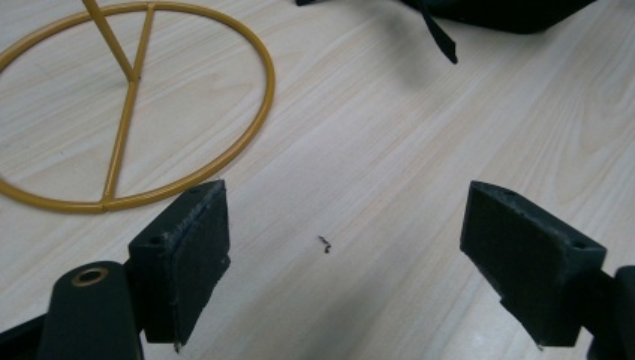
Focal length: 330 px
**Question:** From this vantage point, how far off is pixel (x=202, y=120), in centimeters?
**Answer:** ~17.4 centimeters

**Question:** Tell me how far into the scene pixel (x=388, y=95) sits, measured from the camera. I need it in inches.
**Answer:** ~7.5 inches

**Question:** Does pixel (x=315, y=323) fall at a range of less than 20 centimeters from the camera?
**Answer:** yes

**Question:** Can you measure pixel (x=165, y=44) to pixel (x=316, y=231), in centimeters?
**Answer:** ~15.7 centimeters

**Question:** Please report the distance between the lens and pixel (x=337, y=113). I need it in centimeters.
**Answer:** ~18.2 centimeters

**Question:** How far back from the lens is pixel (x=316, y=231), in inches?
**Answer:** ~5.7 inches

